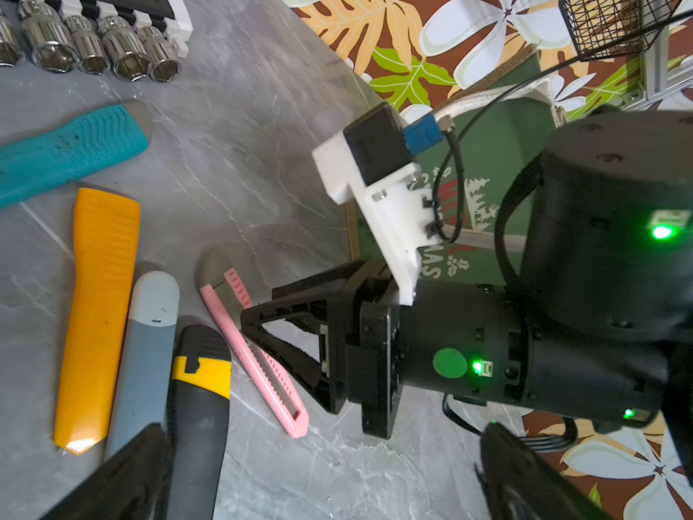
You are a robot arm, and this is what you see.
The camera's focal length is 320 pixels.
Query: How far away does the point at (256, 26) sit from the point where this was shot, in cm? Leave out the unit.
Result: 38.1
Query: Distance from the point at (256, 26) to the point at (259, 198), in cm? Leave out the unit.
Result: 22.4
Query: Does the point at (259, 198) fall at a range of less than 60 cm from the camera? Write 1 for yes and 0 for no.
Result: 1
